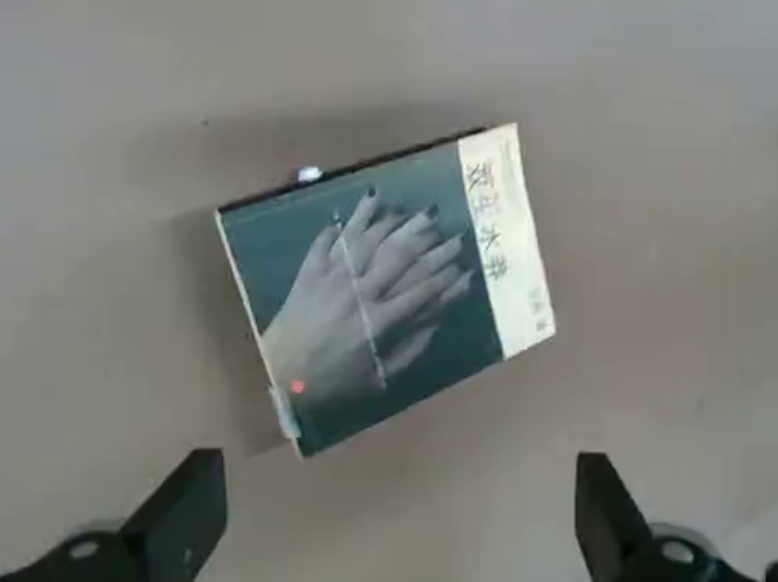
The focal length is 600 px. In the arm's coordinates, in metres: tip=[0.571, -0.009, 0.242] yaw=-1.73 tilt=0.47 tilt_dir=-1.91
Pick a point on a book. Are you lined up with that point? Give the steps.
Book: at (390, 274)
Spot straight below the gripper: (263, 288)
Error right in the image ≈ 0.083 m
Error up in the image ≈ -0.003 m
Image right, in the arm's axes = (cos(yaw), sin(yaw)) = (cos(-1.73), sin(-1.73)) = (-0.159, -0.987)
Image up, in the arm's axes = (-sin(yaw), cos(yaw)) = (0.987, -0.159)
Move = error right × image right + error up × image up = 0.083 × (-0.159, -0.987) + (-0.003) × (0.987, -0.159) = (-0.016, -0.081) m
New position = tip + move = (0.571, -0.009) + (-0.016, -0.081) = (0.555, -0.090) m
Distance to move = √((-0.016)² + (-0.081)²) = 0.083 m
Lined up (within 0.02 m)? 0.083 ≥ 0.02, so no
